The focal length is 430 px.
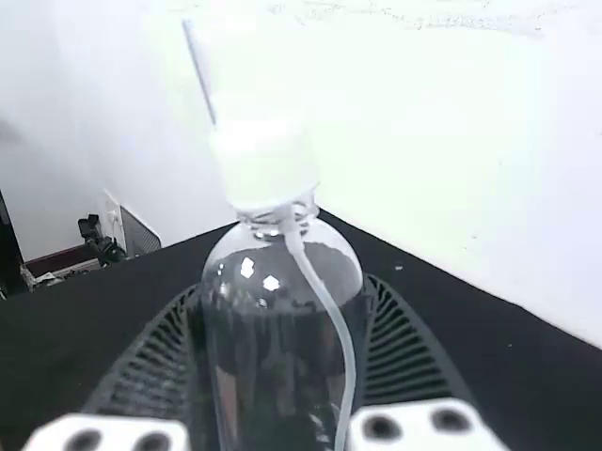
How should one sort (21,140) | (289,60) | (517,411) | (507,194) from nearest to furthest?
(517,411)
(507,194)
(289,60)
(21,140)

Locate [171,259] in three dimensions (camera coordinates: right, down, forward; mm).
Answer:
(-126, 38, 435)

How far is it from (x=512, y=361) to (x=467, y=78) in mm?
245

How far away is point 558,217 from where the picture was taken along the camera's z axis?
378mm

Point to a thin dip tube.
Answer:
(347, 348)

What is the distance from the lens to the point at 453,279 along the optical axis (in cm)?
43.3

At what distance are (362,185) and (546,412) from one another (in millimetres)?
316

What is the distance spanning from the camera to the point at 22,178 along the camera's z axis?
1.495 m

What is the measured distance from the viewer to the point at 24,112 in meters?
1.390

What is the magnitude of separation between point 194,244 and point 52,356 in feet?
0.591

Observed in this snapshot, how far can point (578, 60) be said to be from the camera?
12.67 inches

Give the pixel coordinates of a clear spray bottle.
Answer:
(283, 366)

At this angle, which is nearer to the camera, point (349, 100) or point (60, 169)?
point (349, 100)

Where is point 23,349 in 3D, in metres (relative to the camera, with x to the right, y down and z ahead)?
(-0.204, 0.096, 0.321)

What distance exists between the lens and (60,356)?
317 mm

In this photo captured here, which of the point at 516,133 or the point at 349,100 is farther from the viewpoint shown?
the point at 349,100

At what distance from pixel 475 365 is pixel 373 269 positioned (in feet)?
0.483

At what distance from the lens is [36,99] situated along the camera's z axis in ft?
4.529

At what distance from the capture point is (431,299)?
0.404 meters
